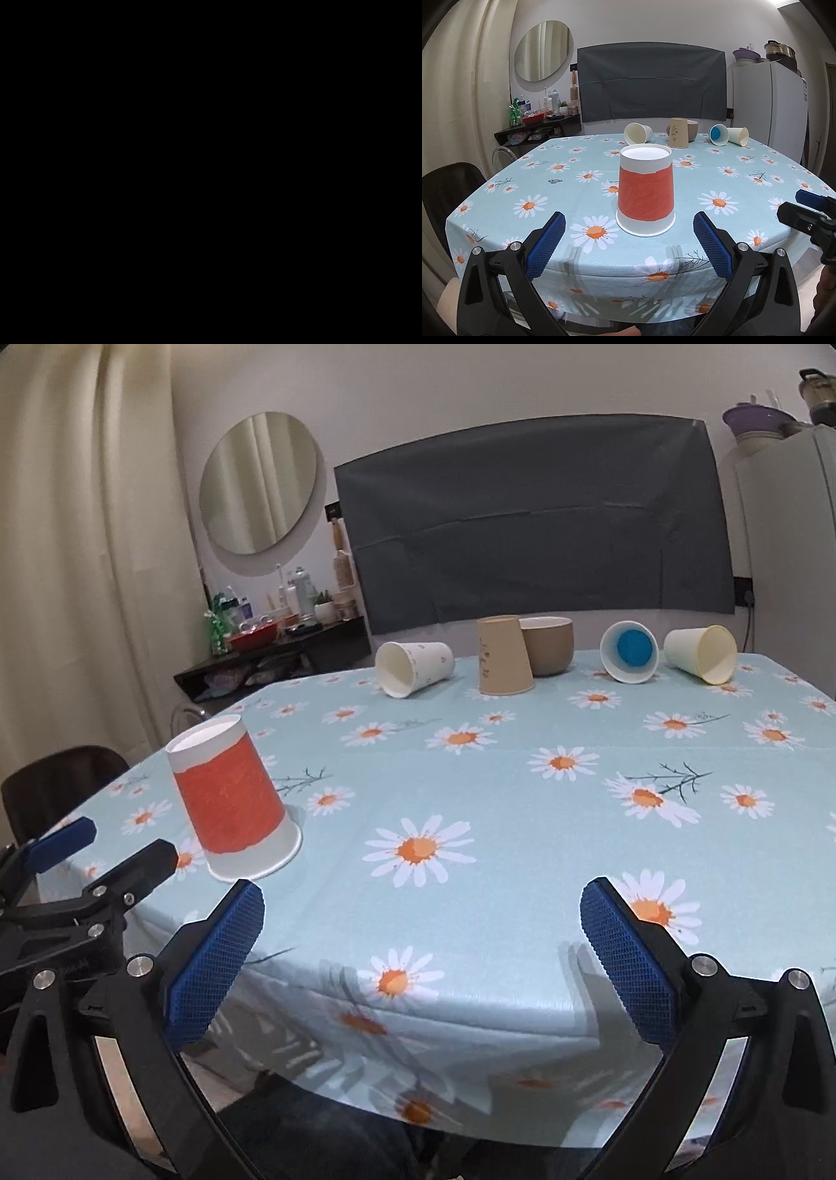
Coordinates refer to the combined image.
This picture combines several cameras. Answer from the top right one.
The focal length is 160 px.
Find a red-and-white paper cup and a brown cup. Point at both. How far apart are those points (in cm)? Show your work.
Red-and-white paper cup: pixel (645, 198), depth ≈ 15.4 cm
Brown cup: pixel (678, 133), depth ≈ 45.0 cm
Difference across the image ≈ 18.6 cm
Depth difference = 45.0 − 15.4 = 29.6 cm
Straight-line distance = √(difference across the image² + depth difference²) = √(18.6² + 29.6²) = 35.0 cm
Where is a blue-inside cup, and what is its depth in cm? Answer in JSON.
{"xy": [719, 133], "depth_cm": 53.3}
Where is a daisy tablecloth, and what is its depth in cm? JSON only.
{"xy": [719, 170], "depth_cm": 31.1}
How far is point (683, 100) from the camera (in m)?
1.07
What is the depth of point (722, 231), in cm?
7.9
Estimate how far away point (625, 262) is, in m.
0.14
